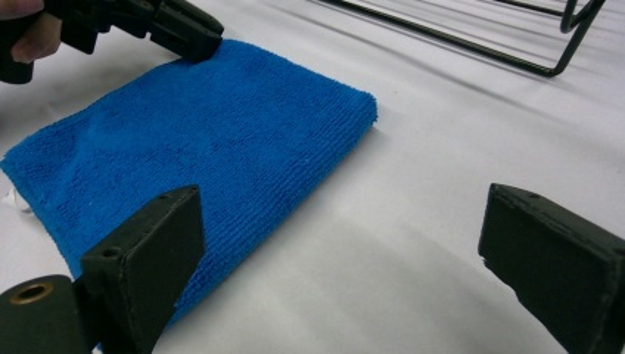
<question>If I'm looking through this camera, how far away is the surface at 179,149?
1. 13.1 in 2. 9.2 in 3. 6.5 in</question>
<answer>3</answer>
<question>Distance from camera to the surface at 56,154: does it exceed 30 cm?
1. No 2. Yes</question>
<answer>1</answer>
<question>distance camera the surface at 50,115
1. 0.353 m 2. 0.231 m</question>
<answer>2</answer>
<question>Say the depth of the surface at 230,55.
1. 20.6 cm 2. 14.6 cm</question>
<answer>1</answer>
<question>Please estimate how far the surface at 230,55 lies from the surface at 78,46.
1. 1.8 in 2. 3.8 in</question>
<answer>2</answer>
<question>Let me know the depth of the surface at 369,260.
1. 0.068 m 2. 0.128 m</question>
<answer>2</answer>
